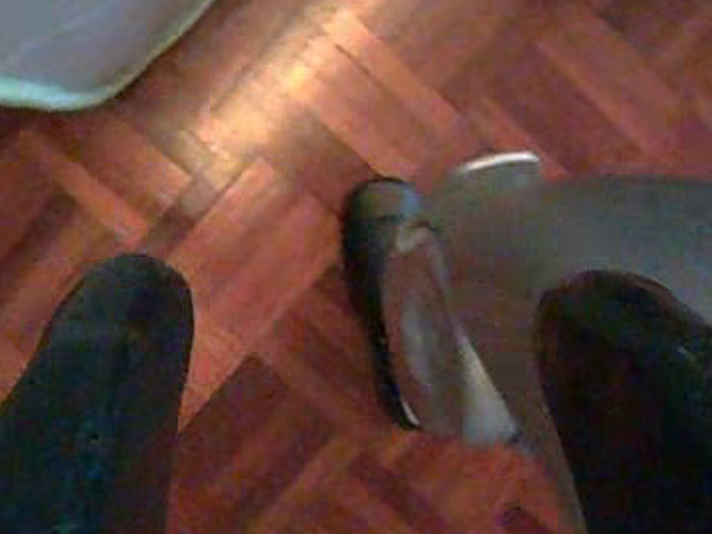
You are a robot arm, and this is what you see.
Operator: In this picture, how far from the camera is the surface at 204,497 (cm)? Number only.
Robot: 66.6
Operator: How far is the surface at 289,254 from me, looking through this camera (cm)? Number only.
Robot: 64.2
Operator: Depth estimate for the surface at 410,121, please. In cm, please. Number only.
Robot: 63.1
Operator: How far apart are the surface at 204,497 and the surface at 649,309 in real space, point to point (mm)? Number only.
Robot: 630
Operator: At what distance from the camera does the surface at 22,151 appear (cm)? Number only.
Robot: 61.4
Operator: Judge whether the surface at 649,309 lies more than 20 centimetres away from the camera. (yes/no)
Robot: no
